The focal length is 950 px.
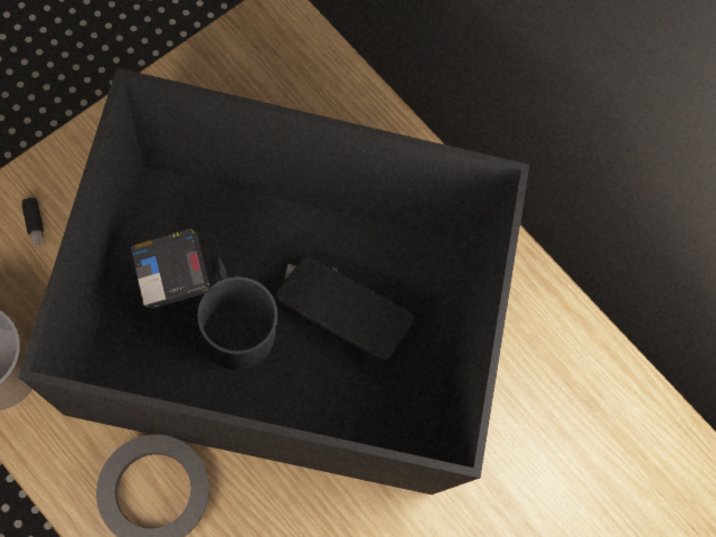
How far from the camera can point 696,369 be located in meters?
1.249

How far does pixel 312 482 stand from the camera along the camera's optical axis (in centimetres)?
101.7

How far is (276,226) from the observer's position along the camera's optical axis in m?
1.093

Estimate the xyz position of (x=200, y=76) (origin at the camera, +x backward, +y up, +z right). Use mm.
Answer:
(-1140, 229, -188)

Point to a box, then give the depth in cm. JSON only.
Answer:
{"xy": [170, 269], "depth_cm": 95.5}

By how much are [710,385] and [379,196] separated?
1.758 ft

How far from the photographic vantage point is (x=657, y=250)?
1138mm

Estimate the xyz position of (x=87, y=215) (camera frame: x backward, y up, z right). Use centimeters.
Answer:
(-88.0, 4.9, -24.9)

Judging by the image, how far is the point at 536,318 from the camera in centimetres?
110.1

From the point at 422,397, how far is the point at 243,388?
7.75 inches

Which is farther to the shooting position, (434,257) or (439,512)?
(434,257)

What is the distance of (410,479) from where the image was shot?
3.052 ft

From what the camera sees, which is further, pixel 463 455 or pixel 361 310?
pixel 361 310

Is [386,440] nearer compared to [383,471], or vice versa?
[383,471]

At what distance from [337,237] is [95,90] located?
0.899 metres

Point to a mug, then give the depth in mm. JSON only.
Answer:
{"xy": [236, 320], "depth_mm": 1052}

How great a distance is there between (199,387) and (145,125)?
0.930 feet

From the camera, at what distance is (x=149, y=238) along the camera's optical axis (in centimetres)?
107.2

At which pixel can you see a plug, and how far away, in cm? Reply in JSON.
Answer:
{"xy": [33, 220], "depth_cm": 105.0}

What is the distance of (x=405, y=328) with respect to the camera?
1.025 m
